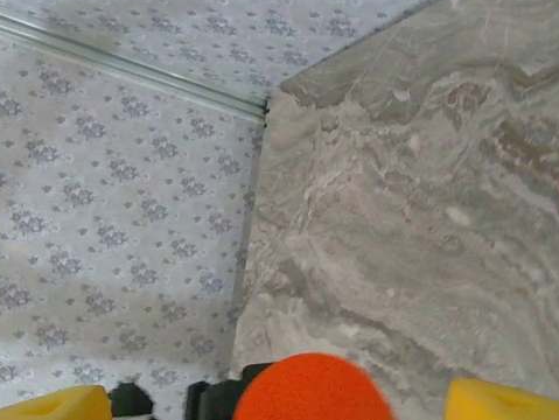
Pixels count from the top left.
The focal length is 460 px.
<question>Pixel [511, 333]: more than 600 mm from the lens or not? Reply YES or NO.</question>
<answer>NO.</answer>
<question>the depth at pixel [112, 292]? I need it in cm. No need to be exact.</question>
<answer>76 cm.</answer>
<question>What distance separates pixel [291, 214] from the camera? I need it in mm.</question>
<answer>718 mm.</answer>
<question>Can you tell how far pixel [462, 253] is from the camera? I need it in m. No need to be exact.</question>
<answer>0.44 m.</answer>
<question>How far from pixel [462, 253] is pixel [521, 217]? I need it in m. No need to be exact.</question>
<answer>0.06 m.</answer>
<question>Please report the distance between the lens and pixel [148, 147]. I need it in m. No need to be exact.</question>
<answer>0.82 m.</answer>
